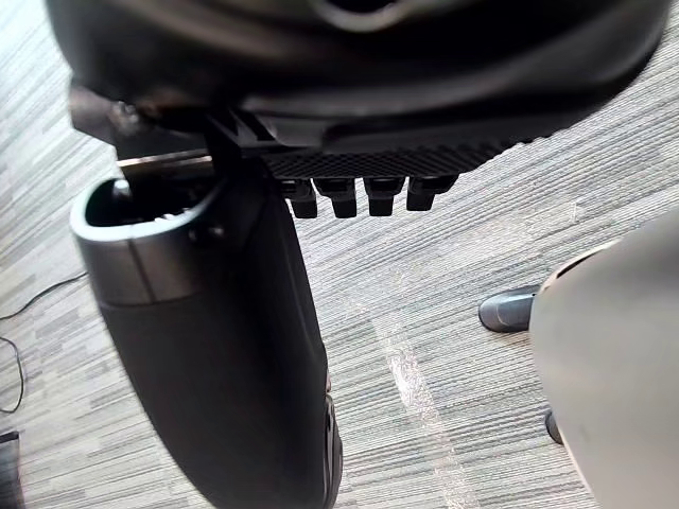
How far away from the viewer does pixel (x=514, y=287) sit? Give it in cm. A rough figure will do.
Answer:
That's 56 centimeters.
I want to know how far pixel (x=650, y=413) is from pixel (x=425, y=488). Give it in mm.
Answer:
Close to 605 millimeters.
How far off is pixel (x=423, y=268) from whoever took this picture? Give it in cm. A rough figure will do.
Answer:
About 60 centimeters from the camera.
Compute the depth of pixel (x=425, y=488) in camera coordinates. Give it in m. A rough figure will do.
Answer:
Maybe 0.57 meters.
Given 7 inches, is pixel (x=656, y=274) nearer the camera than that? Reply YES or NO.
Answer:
YES.
